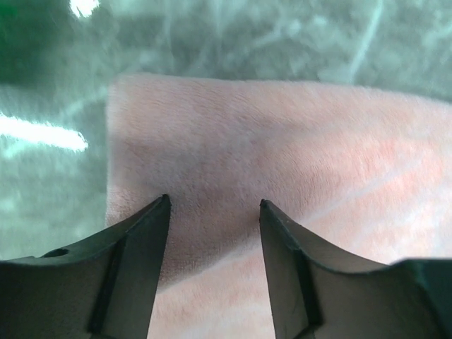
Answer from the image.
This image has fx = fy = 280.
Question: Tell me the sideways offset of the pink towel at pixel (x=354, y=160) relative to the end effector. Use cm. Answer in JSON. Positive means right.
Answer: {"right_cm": 8.6}

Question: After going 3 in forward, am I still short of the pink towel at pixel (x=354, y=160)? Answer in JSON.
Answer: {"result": false}

